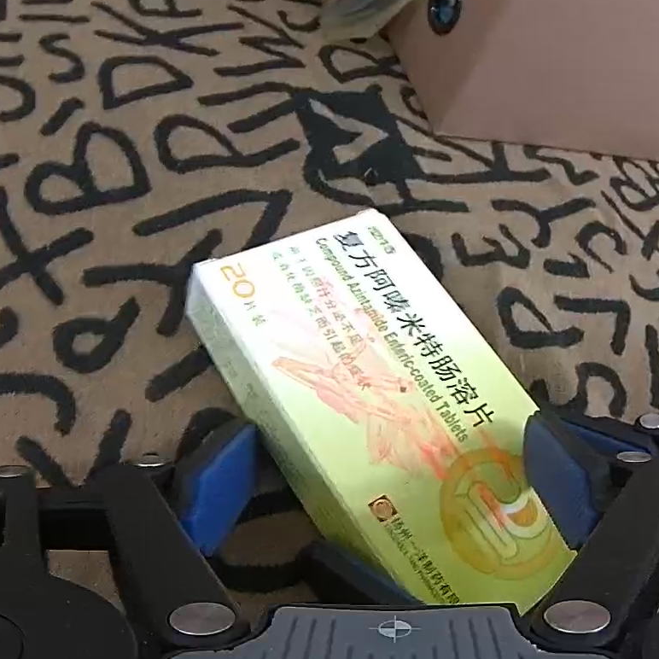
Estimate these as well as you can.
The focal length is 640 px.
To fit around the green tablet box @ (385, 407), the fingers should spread 0.060m.
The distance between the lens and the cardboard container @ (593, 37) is 0.239m.
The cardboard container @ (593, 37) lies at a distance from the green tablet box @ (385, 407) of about 0.181m.
